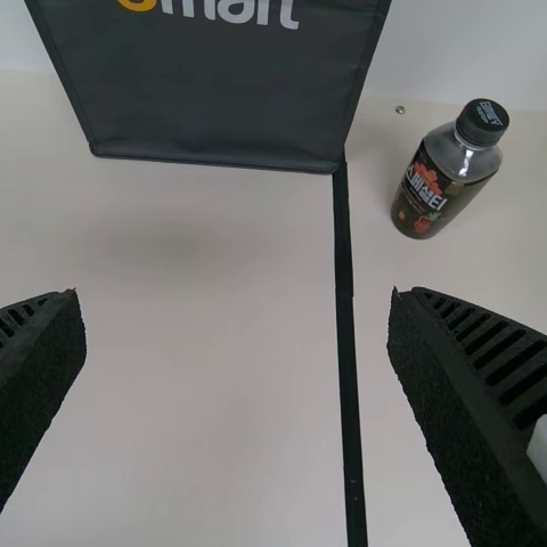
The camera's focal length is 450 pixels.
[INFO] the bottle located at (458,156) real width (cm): 7
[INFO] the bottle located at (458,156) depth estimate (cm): 39
